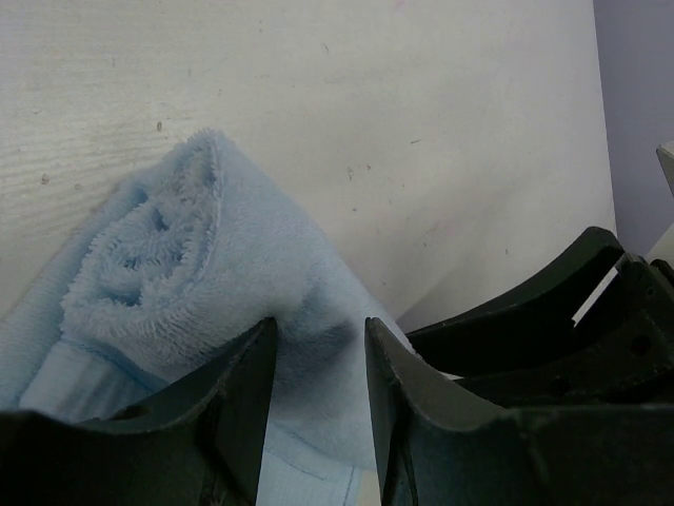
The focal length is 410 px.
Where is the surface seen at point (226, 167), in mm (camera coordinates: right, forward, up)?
(-37, 130, 28)

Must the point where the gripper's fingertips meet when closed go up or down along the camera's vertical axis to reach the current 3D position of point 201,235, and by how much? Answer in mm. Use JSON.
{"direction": "up", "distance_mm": 31}

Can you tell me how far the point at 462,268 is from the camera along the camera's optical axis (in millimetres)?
300

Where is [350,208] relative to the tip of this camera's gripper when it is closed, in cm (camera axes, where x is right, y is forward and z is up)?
(1.2, 7.7, 5.1)

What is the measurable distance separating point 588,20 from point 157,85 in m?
0.52

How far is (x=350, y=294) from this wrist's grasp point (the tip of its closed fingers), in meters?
0.02

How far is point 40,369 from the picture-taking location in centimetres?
13.0

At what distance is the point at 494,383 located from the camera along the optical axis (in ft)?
0.58

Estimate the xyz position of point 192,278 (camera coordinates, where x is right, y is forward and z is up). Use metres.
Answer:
(-0.047, 0.127, -0.007)

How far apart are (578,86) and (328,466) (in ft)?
1.55

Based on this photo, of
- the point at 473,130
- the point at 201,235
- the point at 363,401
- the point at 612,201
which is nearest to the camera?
the point at 201,235

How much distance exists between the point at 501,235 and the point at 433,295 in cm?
10.4

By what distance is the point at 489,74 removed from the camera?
32.4cm

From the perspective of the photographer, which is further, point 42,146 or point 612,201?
point 612,201

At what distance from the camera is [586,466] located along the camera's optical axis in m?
0.03

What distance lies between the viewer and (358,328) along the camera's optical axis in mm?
161

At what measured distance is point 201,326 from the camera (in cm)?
12.8

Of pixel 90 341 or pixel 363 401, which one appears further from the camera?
pixel 363 401

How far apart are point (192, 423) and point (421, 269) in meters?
0.22

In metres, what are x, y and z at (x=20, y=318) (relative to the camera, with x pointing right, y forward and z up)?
(-0.102, 0.128, -0.020)

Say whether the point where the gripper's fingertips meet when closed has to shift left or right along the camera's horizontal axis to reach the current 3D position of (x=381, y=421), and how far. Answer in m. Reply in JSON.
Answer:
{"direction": "right", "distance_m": 0.017}

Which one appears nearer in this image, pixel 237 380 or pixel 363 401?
pixel 237 380

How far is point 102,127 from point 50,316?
0.07 meters

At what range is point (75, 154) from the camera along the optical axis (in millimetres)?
139

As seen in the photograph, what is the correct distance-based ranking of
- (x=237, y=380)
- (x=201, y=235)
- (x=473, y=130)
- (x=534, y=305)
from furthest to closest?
(x=473, y=130) > (x=534, y=305) > (x=201, y=235) > (x=237, y=380)

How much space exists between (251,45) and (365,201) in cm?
9.7

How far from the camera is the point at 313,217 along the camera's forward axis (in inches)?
8.20
